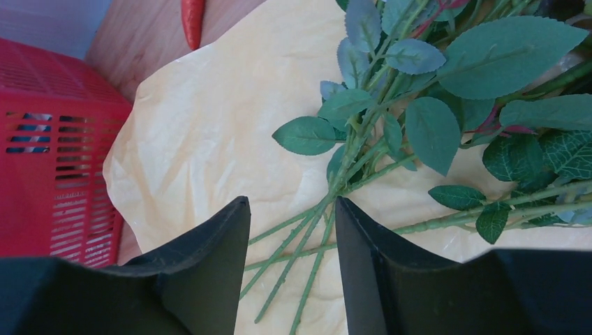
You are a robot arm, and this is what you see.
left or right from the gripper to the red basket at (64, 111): left
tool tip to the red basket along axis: 20.9 cm
